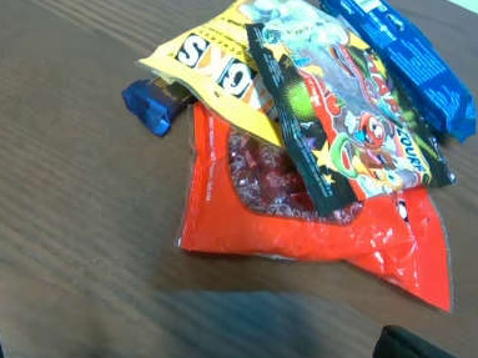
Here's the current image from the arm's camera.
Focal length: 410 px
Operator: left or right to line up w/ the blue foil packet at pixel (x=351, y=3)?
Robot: It's right for the blue foil packet at pixel (x=351, y=3).
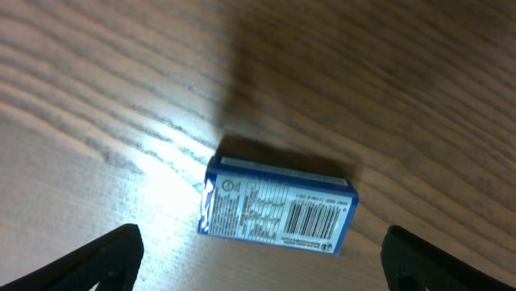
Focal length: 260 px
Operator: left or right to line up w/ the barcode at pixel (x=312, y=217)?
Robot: It's right for the barcode at pixel (x=312, y=217).
